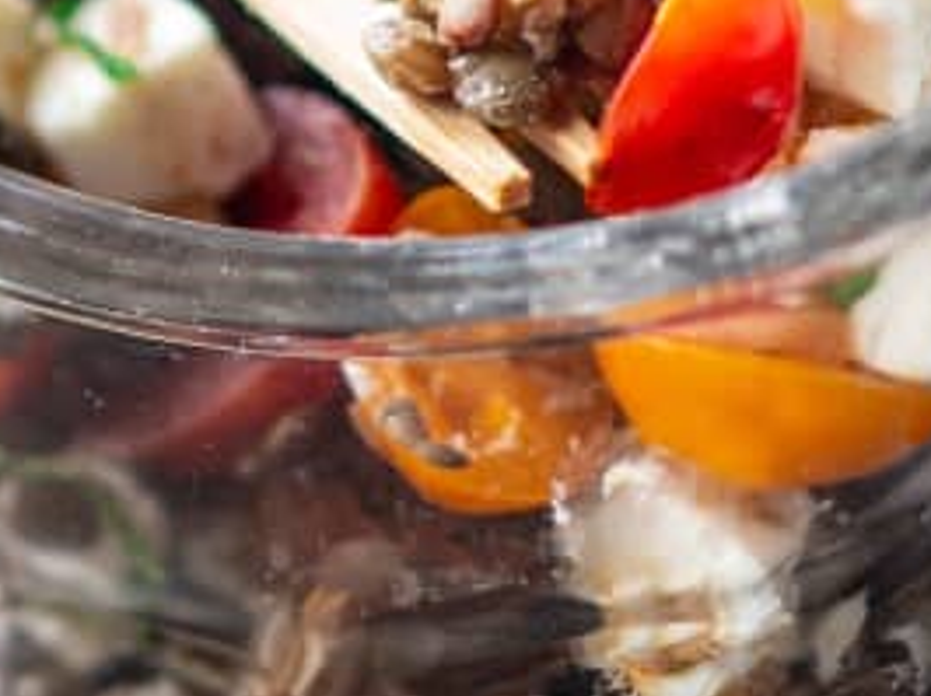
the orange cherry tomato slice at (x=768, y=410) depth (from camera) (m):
0.33
